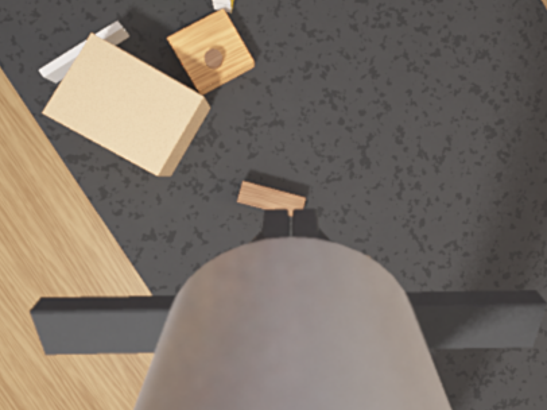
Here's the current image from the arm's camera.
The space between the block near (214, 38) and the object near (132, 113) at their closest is 0.7 cm.
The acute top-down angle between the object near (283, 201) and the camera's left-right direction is 15°.
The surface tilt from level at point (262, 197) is 0°.
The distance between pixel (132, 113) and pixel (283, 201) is 17.3 cm.
